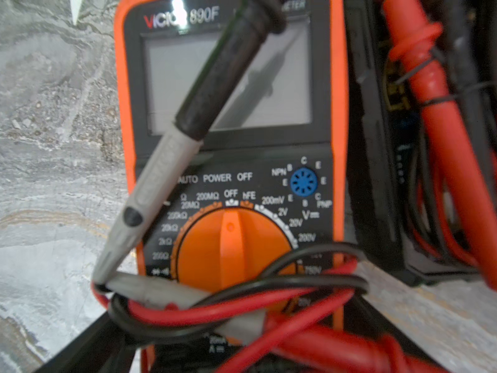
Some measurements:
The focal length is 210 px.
Operator: Current distance from fingertips to the orange-cased multimeter at (257, 198)? Use inches.
Robot: about 2.0 inches
